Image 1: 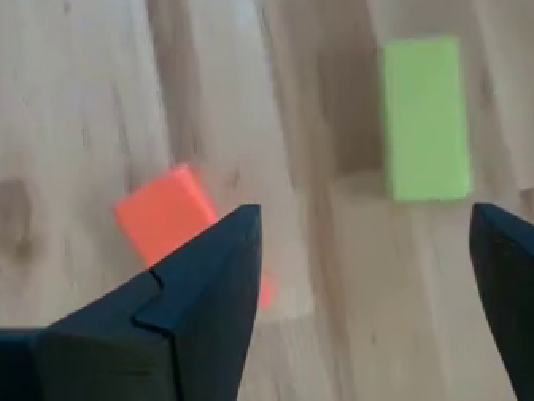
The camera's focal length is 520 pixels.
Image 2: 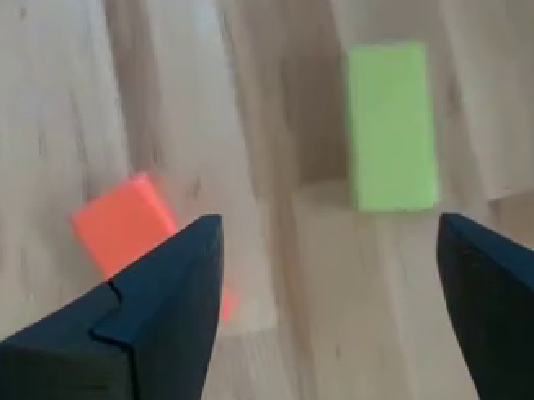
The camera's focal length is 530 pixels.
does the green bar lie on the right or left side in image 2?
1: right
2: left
1: right
